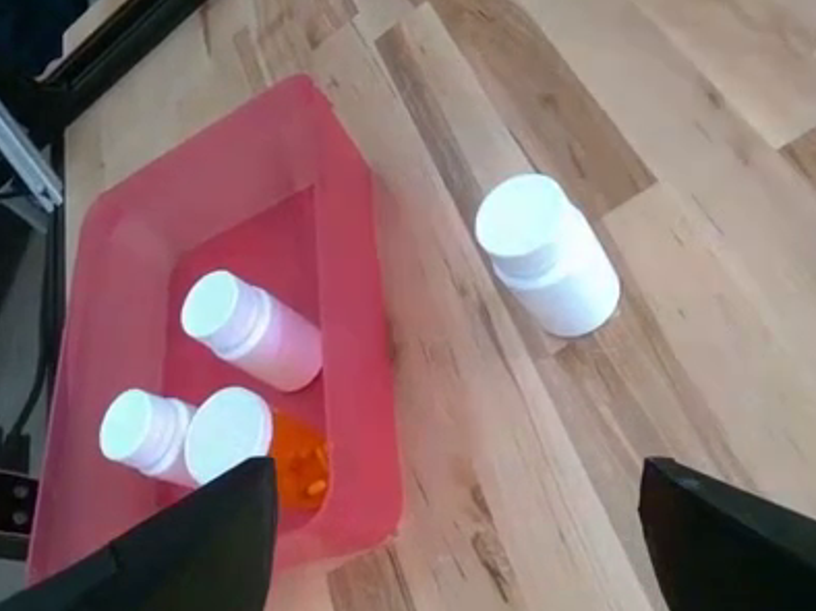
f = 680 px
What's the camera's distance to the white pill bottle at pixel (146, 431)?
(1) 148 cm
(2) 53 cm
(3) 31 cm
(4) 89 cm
(3) 31 cm
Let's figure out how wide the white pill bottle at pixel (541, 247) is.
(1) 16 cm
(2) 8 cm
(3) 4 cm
(3) 4 cm
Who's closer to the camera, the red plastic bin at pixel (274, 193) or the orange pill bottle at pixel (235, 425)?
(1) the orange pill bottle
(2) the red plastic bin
(1) the orange pill bottle
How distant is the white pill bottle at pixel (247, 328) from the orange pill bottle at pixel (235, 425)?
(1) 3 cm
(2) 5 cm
(2) 5 cm
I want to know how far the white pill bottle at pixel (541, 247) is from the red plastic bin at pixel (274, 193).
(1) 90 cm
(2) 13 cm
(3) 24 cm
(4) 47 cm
(3) 24 cm
